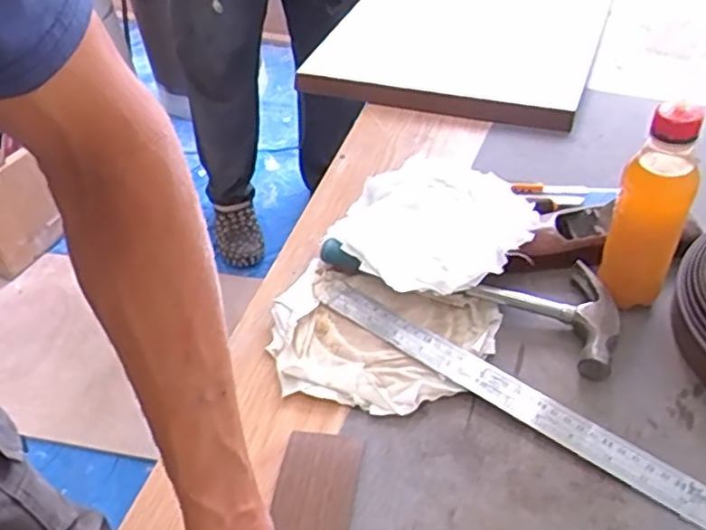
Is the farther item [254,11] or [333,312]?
[254,11]

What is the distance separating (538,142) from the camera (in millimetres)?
745

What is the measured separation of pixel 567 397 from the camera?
0.491 metres

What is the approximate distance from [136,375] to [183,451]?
0.048m

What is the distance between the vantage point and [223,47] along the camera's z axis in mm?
1196

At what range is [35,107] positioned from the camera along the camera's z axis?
259mm

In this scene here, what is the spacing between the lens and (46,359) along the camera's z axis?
134.3 centimetres

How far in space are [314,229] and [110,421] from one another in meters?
0.773

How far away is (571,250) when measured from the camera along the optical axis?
0.580 m

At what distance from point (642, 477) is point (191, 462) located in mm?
300

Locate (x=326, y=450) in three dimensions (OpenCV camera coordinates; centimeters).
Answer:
(-1.9, 13.4, 46.9)

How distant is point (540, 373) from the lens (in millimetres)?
510

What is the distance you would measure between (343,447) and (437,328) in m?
0.128

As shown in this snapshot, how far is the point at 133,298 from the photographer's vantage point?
1.091ft

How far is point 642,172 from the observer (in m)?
0.482

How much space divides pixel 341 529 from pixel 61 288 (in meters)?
1.215

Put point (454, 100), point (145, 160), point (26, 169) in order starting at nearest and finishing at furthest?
point (145, 160), point (454, 100), point (26, 169)

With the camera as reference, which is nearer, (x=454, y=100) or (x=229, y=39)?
(x=454, y=100)

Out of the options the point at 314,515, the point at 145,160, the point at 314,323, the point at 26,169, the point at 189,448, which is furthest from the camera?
the point at 26,169

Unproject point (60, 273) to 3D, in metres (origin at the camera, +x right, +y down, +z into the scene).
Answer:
(-0.667, 0.020, 1.487)

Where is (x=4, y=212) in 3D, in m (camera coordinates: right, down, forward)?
(-0.762, -0.113, 1.424)

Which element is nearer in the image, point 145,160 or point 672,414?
point 145,160

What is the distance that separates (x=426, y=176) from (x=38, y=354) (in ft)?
3.449
